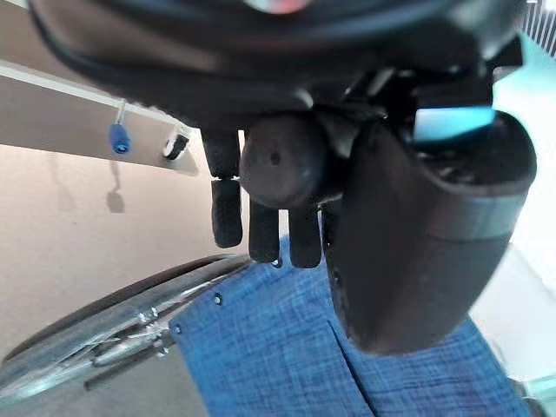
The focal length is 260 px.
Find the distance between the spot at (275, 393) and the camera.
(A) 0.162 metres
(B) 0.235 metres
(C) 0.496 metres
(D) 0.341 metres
(B) 0.235 metres
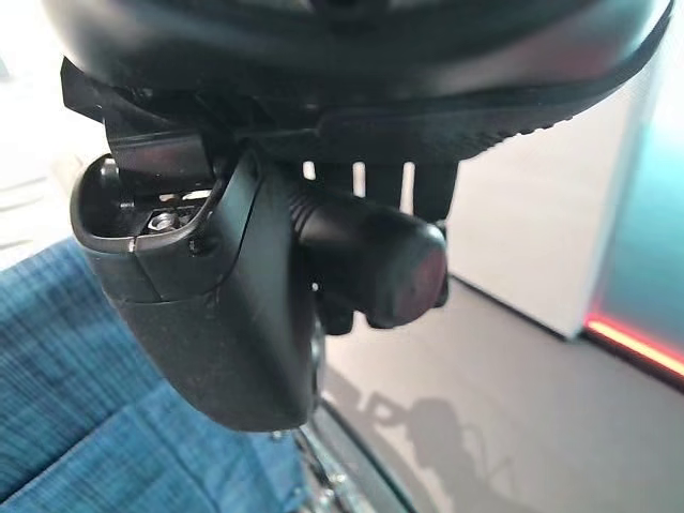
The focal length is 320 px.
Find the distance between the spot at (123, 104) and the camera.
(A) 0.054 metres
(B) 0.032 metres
(A) 0.054 metres
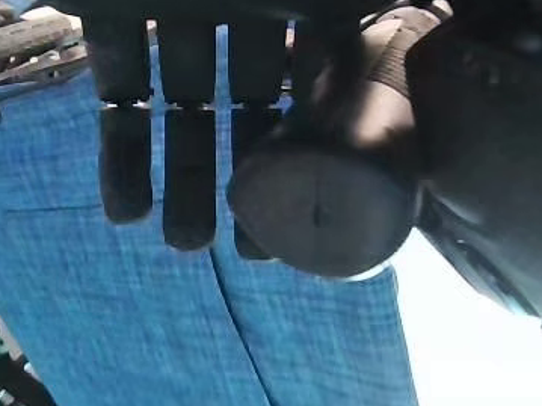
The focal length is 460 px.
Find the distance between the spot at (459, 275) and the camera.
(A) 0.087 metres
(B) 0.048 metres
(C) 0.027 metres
(A) 0.087 metres
